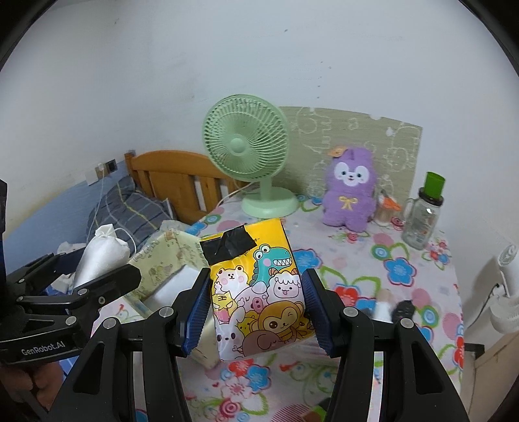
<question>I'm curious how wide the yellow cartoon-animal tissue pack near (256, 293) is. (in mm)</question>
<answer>roughly 48 mm</answer>
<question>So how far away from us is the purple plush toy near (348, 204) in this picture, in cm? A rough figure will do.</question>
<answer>roughly 45 cm</answer>
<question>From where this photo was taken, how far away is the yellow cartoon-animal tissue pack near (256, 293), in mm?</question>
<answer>roughly 98 mm</answer>
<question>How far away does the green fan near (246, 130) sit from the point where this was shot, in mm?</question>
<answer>roughly 384 mm</answer>
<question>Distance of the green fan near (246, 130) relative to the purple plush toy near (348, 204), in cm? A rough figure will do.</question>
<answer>roughly 29 cm</answer>
